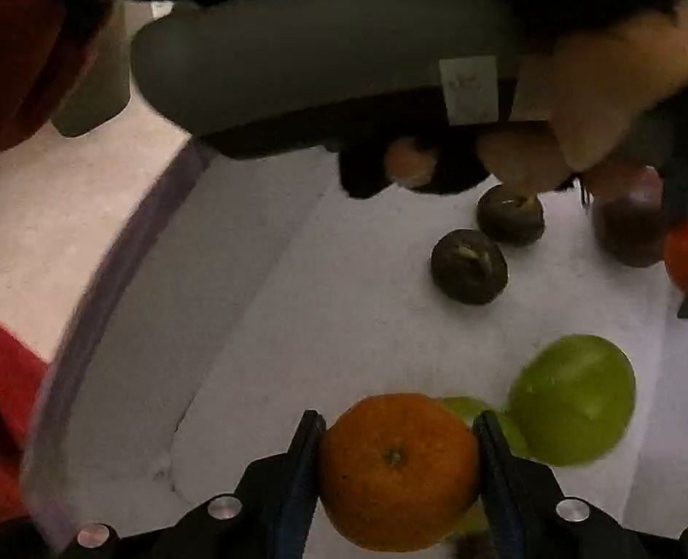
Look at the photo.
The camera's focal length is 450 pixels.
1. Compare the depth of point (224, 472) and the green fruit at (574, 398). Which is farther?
Point (224, 472).
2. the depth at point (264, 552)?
6.7 cm.
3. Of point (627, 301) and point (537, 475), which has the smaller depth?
Point (537, 475).
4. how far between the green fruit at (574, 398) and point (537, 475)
9.8 cm.
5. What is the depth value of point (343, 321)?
23.3 cm.
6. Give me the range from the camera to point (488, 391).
22.6 cm.
